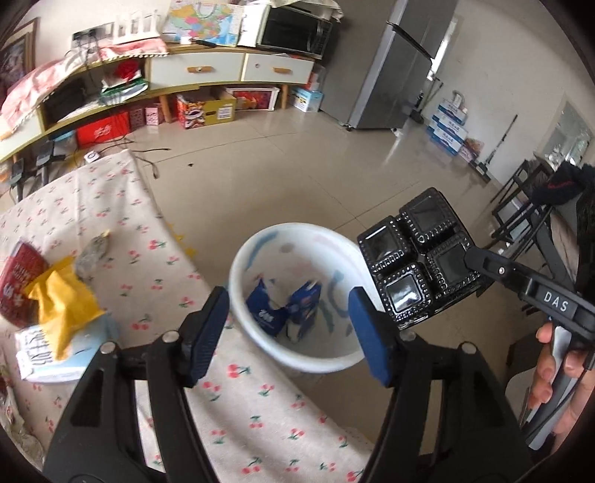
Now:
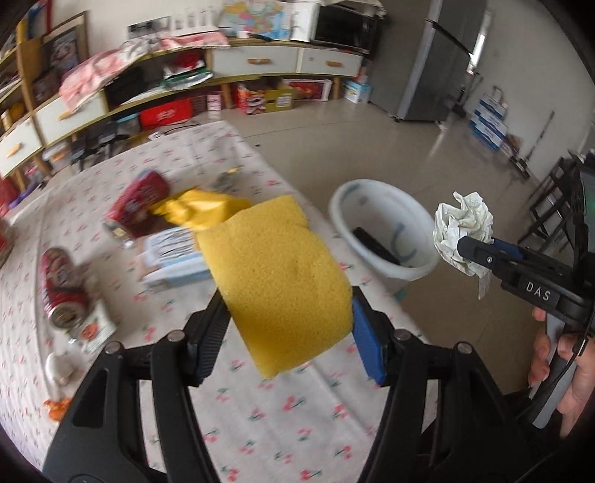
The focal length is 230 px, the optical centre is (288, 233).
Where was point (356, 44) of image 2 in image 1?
[308, 49]
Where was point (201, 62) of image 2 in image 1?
[139, 72]
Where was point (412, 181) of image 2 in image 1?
[363, 197]
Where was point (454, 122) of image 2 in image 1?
[411, 128]
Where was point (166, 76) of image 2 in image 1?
[103, 89]
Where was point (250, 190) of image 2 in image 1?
[128, 256]
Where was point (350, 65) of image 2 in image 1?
[299, 72]
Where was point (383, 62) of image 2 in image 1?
[336, 67]
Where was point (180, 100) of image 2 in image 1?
[117, 115]
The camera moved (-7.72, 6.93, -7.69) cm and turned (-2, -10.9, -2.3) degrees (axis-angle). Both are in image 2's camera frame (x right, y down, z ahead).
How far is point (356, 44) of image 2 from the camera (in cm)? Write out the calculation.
Match in image 1: (308, 49)
Lens distortion: too large to triangulate
Depth ≈ 100.0 cm
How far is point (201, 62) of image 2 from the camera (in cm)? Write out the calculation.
Match in image 1: (139, 72)
Lens distortion: too large to triangulate
Depth ≈ 82.8 cm
